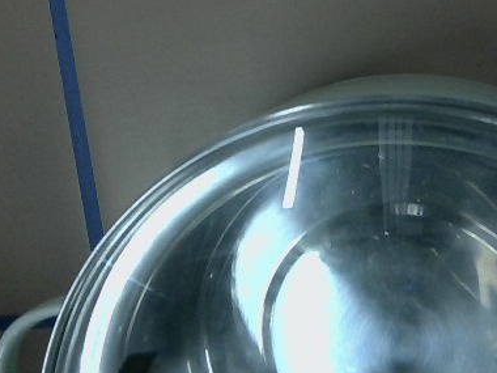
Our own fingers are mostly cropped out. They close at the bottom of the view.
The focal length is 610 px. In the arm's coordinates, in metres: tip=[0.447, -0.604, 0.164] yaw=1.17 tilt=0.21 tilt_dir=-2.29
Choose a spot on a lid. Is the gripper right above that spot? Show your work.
Lid: pixel (356, 262)
Going straight down, the gripper lands at: (372, 255)
Gap right in the picture ≈ -0.008 m
Gap up in the picture ≈ -0.004 m
Picture right, in the arm's axes = (cos(yaw), sin(yaw)) = (cos(1.17), sin(1.17)) = (0.390, 0.921)
Picture up, in the arm's axes = (-sin(yaw), cos(yaw)) = (-0.921, 0.390)
Move = gap right * picture right + gap up * picture up = -0.008 * (0.390, 0.921) + (-0.004) * (-0.921, 0.390) = (0.001, -0.009) m
Target = tip + move = (0.447, -0.604) + (0.001, -0.009) = (0.448, -0.613) m
Length of the move = sqrt(0.001^2 + (-0.009)^2) = 0.009 m
Lined up (within 0.02 m)? 0.009 < 0.02, so yes
